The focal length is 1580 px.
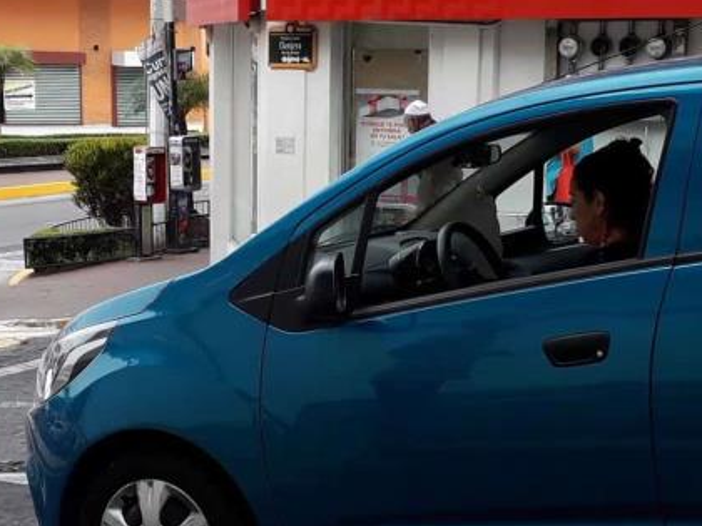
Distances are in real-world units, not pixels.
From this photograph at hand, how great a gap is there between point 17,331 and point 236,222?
3888mm

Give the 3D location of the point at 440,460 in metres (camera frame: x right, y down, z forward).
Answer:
(0.26, 0.58, 4.62)

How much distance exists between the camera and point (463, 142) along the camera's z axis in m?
4.82

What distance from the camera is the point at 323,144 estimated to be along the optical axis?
14.9 m

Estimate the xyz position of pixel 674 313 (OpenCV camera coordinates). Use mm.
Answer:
(881, 137, 4331)

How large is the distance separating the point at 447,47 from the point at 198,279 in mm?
9383

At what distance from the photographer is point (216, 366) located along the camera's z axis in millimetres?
4922

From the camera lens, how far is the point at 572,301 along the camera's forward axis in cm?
446

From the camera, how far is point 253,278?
495cm

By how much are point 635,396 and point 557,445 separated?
0.27 m

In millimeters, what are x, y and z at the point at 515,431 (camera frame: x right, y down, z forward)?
(470, 482, 4508)

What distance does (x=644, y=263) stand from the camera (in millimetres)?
4424

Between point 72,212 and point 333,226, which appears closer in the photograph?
point 333,226

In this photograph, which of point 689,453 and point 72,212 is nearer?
point 689,453

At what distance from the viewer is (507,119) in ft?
15.7

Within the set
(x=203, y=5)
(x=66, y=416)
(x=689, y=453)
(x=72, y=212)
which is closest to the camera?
(x=689, y=453)

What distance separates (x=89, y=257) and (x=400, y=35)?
727 cm

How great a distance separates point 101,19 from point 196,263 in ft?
131

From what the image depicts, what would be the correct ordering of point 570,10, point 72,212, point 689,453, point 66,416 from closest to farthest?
point 689,453
point 66,416
point 570,10
point 72,212

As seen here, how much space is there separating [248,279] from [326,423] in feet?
1.78

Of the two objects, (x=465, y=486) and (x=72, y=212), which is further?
(x=72, y=212)

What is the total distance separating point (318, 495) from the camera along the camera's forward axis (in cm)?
481

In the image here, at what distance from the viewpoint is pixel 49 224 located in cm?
2769
